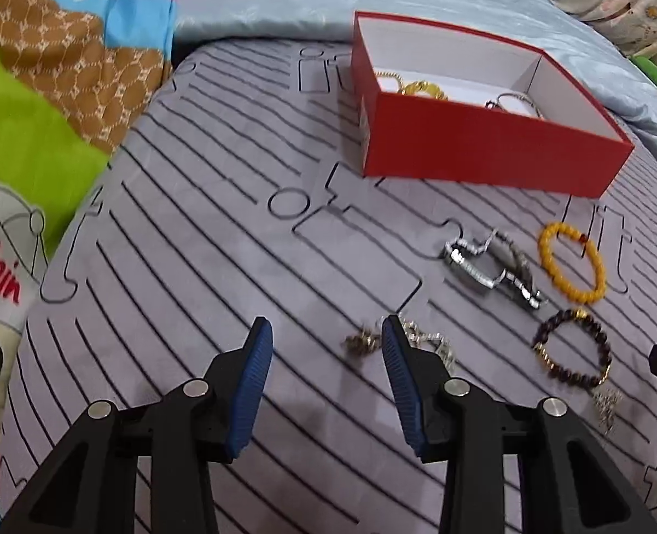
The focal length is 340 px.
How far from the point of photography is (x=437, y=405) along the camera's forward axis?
0.077m

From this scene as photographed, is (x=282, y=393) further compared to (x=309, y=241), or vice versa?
(x=309, y=241)

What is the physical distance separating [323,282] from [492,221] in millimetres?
122

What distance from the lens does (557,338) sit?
166 millimetres

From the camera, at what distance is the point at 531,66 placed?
0.287 m

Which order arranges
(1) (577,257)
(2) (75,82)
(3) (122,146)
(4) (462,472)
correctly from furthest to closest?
(2) (75,82), (3) (122,146), (1) (577,257), (4) (462,472)

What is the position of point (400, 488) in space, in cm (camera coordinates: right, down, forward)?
(3.2, 10.1, 12.6)

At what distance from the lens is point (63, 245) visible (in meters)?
0.174

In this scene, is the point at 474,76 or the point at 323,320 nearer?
the point at 323,320

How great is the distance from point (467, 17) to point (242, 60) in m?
0.352

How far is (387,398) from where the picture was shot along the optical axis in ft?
0.489

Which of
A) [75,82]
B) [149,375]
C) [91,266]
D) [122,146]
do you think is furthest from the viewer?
[75,82]

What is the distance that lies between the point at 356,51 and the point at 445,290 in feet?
0.700

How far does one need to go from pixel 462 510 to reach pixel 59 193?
289mm

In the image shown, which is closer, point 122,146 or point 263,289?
point 263,289

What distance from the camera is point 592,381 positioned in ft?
0.482

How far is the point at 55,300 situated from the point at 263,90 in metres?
0.241

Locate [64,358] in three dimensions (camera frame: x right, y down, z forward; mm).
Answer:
(-143, 54, 138)

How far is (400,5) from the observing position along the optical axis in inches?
14.28

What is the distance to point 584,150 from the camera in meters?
0.184

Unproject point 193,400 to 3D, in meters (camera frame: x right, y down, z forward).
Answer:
(-0.032, 0.033, 0.073)

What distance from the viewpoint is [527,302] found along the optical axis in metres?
0.176

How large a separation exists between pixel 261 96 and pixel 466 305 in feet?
0.776
